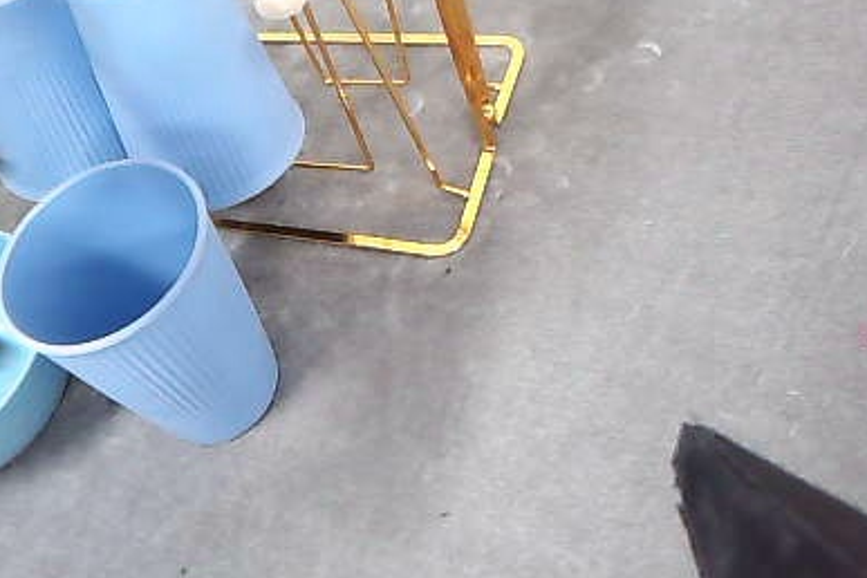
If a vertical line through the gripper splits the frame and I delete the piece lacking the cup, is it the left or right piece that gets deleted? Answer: right
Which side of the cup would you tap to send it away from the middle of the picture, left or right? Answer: right
